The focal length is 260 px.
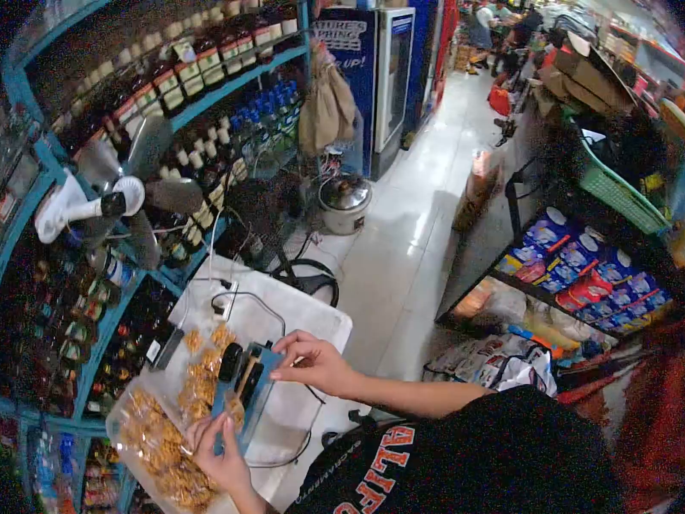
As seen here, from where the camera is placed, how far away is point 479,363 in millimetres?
715

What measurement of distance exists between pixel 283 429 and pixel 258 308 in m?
0.303

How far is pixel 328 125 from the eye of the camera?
118.8cm

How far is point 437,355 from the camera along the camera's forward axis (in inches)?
44.45

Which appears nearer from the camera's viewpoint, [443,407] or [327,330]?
[443,407]

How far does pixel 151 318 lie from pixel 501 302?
1.333 meters

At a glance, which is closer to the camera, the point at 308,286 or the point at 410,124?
the point at 308,286

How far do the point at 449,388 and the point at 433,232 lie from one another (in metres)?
1.441

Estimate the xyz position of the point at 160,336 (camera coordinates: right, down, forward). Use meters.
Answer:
(-0.613, 0.264, 0.697)

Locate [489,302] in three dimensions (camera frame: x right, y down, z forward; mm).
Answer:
(617, 191, 976)

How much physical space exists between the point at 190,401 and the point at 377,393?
1.522ft

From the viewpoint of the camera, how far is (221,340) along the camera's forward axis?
22.22 inches

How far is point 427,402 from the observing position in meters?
0.277

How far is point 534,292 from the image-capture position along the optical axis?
2.569ft

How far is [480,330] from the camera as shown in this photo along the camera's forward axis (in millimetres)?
1005

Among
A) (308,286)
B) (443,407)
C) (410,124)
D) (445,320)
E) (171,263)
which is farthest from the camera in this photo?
(410,124)

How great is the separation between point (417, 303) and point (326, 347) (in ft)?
3.885

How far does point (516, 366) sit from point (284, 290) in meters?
0.698

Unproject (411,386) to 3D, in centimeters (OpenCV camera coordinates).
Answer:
(8.2, 15.6, 28.3)

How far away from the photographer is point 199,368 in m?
0.517

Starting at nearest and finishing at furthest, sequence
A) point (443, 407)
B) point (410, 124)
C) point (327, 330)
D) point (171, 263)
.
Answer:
point (443, 407) → point (327, 330) → point (171, 263) → point (410, 124)

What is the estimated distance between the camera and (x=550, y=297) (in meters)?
0.750

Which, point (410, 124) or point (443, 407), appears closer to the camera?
point (443, 407)
